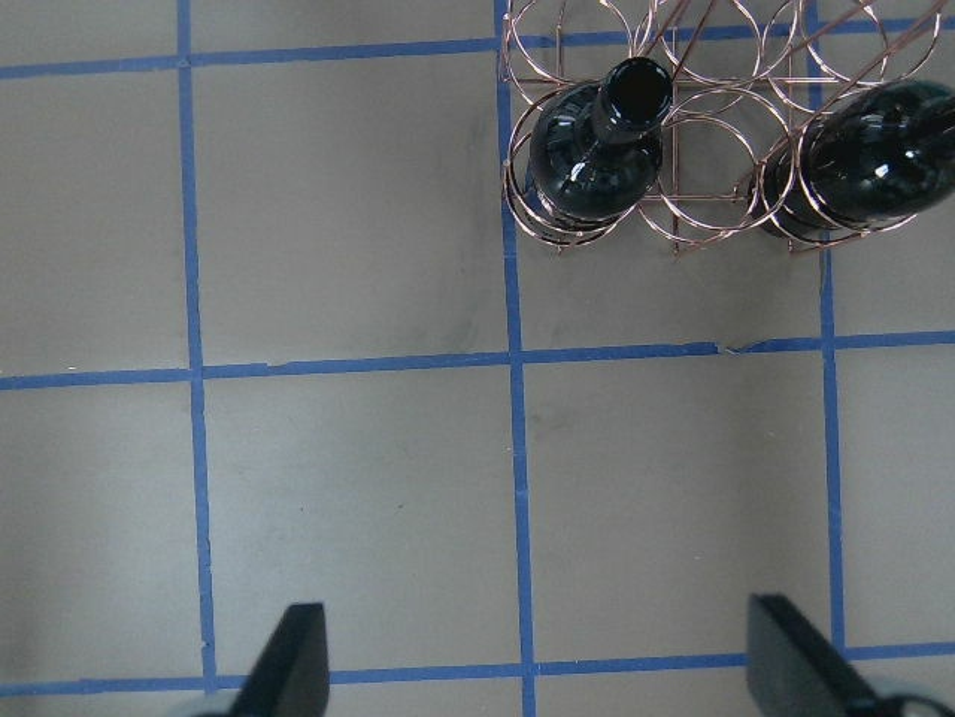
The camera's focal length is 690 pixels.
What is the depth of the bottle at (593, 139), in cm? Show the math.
Physical size ≈ 6.8 cm
Edges: (533, 130), (661, 150)
Size in the image = √((661 - 533)² + (150 - 130)²) = 130 px
Distance from the camera = focal length · physical size / size in the image = 690 · 6.8 / 130 = 36.1 cm
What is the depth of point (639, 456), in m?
0.524
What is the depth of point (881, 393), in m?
0.522
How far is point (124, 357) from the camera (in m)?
0.525
